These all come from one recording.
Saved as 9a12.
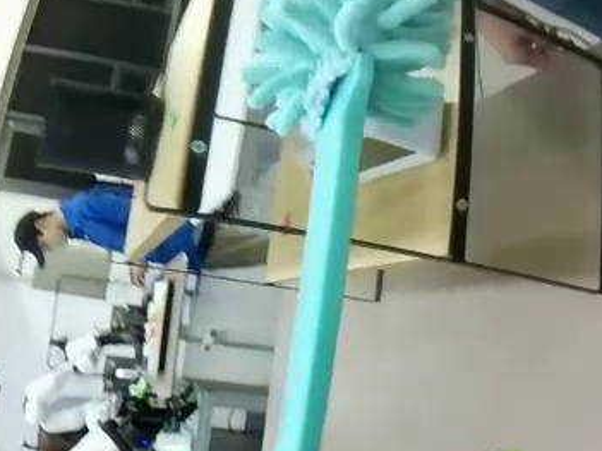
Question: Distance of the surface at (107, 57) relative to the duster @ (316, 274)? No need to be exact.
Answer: I get 6.3 m.

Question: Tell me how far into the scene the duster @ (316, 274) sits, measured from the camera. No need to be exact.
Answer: 0.2 m or so.

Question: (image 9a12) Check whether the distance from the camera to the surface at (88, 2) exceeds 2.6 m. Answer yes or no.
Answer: yes

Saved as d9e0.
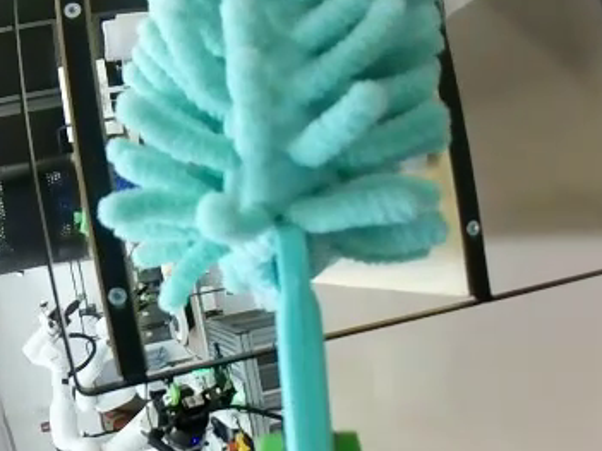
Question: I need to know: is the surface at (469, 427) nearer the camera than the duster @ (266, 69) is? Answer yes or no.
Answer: no

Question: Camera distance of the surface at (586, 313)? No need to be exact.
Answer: Roughly 0.4 m.

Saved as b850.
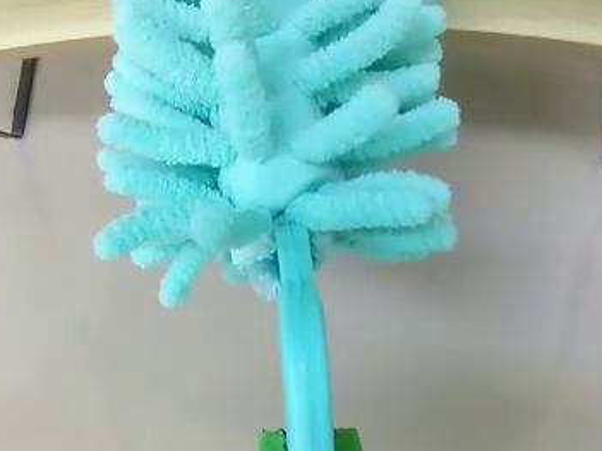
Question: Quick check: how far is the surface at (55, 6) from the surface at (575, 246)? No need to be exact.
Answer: Around 0.3 m.

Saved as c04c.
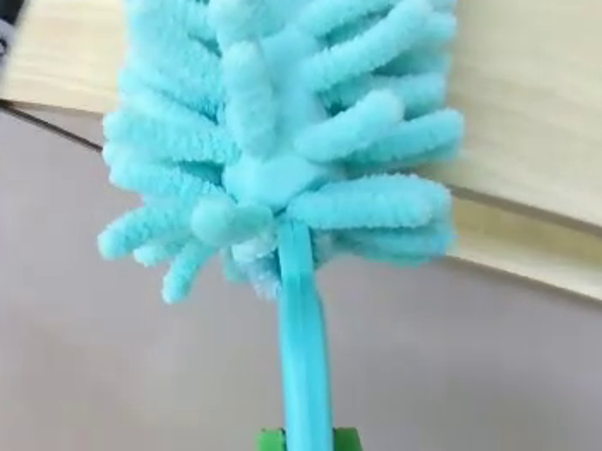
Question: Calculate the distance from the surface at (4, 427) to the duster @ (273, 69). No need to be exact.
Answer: I'd say 0.6 m.

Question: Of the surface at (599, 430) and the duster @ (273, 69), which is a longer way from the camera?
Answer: I think the surface at (599, 430).

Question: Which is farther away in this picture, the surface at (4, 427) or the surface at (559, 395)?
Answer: The surface at (4, 427) is farther.

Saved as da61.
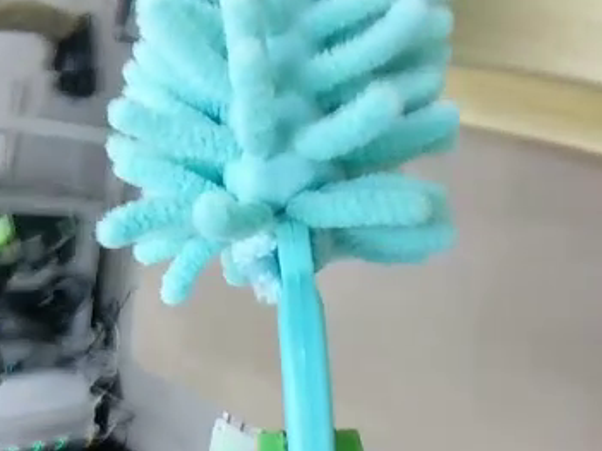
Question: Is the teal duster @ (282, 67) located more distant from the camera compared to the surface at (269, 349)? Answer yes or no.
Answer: no

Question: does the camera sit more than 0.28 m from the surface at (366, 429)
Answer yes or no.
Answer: yes

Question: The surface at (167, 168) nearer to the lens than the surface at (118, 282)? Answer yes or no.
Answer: yes

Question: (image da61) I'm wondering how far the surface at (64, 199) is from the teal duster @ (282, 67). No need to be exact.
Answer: I get 2.2 m.

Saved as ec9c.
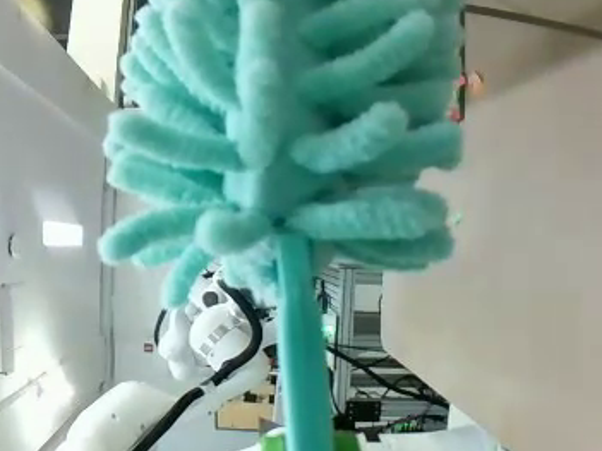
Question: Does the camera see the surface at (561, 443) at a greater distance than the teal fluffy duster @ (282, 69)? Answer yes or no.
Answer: yes

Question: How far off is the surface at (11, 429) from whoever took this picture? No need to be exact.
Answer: The depth is 3.4 m.

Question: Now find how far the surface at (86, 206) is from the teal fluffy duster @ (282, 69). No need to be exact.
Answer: Close to 5.5 m.

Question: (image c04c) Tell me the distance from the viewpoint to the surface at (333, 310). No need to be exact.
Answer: Around 0.5 m.

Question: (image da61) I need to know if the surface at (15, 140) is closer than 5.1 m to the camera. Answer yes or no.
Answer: yes

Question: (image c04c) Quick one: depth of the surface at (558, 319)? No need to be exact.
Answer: 0.5 m from the camera.

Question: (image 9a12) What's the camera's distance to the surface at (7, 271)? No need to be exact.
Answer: Somewhere near 5.7 m.

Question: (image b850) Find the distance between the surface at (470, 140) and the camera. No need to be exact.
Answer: I'd estimate 0.3 m.

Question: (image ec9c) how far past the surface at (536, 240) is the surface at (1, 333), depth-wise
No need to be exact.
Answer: Close to 2.8 m.

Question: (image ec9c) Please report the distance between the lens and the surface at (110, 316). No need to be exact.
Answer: 5.9 m or so.

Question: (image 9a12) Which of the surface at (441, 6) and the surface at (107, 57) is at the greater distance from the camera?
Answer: Farther: the surface at (107, 57)

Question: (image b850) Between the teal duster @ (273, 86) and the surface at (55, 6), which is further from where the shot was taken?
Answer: It would be the surface at (55, 6).

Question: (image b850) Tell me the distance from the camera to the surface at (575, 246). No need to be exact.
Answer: The camera is 0.3 m from the surface at (575, 246).

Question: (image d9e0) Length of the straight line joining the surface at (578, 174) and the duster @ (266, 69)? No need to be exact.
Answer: About 0.4 m.

